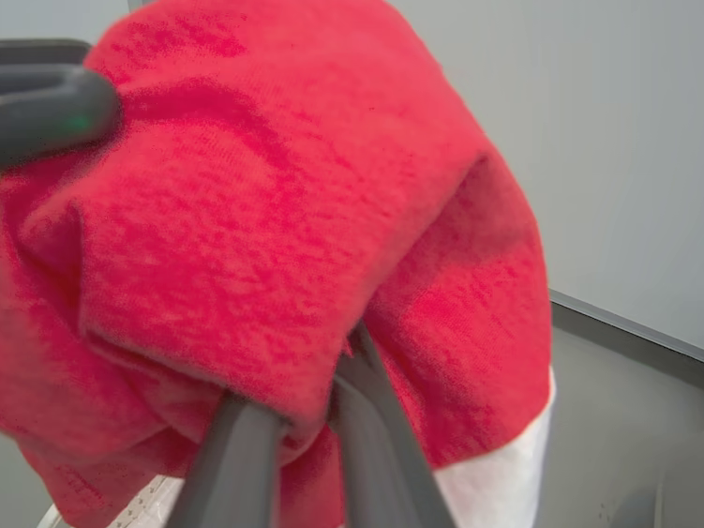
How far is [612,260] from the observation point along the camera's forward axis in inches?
23.31

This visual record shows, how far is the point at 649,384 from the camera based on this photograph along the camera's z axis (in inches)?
26.84

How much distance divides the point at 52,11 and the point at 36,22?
0.022 metres

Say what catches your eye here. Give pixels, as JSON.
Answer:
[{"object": "red clothing", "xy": [254, 157]}]

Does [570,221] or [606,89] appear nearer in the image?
[606,89]

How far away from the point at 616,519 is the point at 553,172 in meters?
0.389

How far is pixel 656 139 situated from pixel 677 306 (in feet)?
0.684

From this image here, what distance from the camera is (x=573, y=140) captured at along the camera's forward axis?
0.539m

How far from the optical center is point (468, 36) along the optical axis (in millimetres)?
523

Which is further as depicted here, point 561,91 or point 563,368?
point 563,368

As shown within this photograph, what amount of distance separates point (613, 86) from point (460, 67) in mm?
156

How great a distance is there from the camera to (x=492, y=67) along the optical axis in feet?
1.747

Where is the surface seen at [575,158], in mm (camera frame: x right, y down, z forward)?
(249, -118, 549)

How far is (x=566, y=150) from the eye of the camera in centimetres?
54.7

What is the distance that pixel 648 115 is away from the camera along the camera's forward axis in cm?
49.7

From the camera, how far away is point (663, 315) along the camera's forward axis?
1.975ft

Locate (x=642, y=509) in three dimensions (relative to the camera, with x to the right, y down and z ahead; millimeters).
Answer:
(318, 271, 541)
